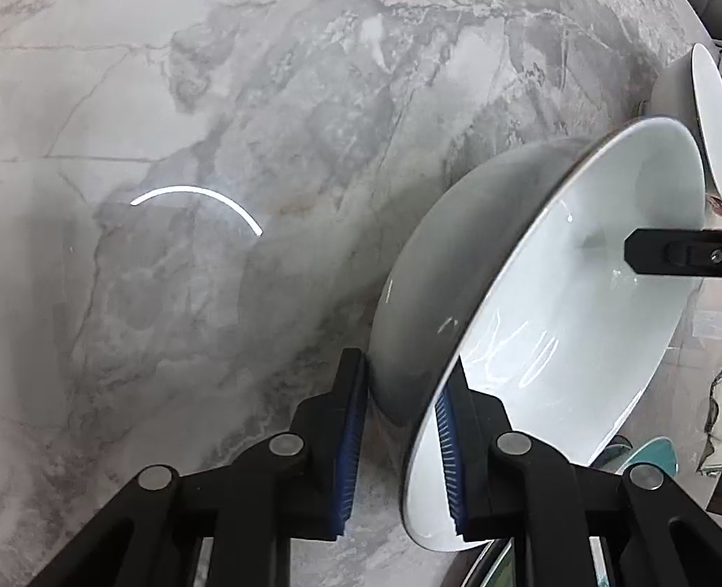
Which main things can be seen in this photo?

A black gripper, a large white bowl, another white bowl, a teal dish and a marbled grey surface are in view.

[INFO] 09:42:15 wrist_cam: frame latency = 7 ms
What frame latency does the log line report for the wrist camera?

The log reports a frame latency of 7 ms.

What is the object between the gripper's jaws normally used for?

Holding or serving food

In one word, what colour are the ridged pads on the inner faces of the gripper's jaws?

Blue

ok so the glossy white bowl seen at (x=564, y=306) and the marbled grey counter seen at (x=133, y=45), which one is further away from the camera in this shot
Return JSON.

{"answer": "glossy white bowl"}

